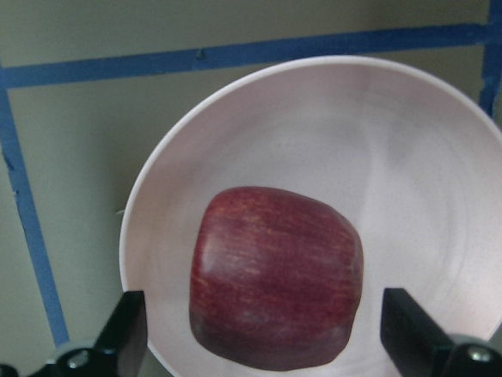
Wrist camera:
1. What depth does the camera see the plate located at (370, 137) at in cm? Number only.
19.4
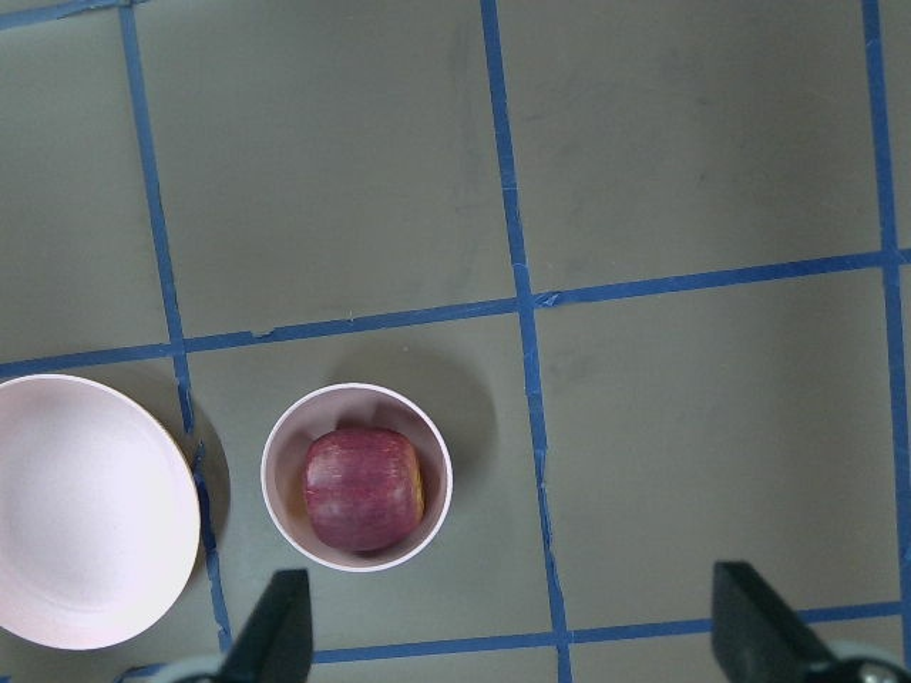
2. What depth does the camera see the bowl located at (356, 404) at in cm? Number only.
43.7
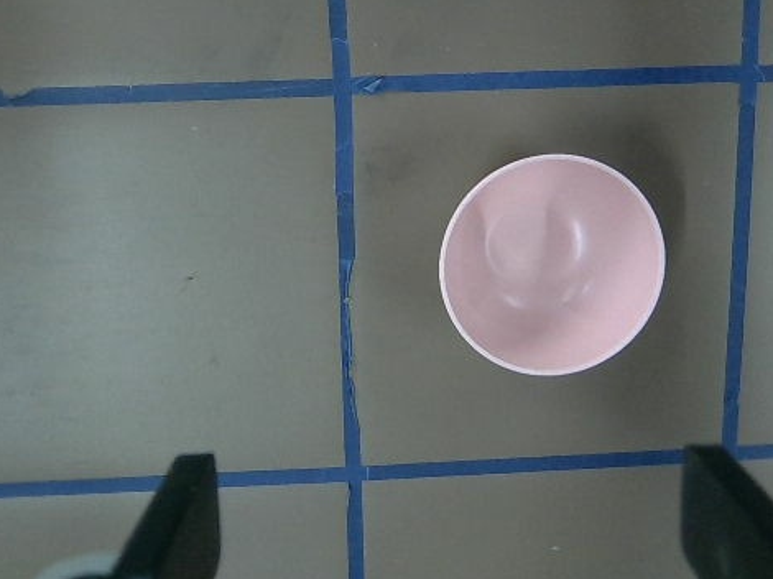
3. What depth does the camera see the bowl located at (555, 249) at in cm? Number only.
44.9
